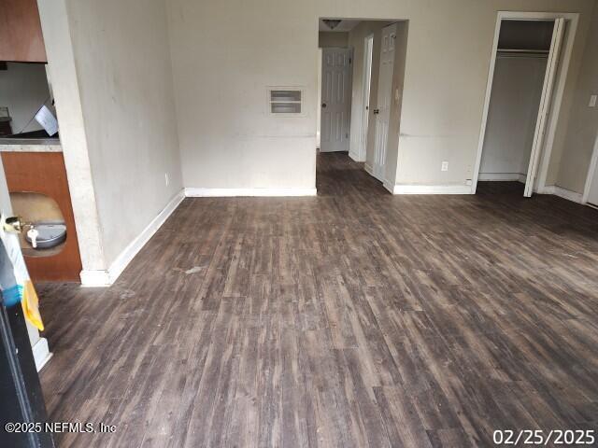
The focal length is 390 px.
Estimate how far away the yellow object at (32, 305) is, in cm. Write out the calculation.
Endpoints: (28, 279), (39, 331)
Actual span ≈ 16.2 cm
Span in pixels = sqrt((39 - 28)^2 + (331 - 279)^2) = 53 px
Distance = focal length * actual span / span in pixels = 390 * 16.2 / 53 = 119.2 cm
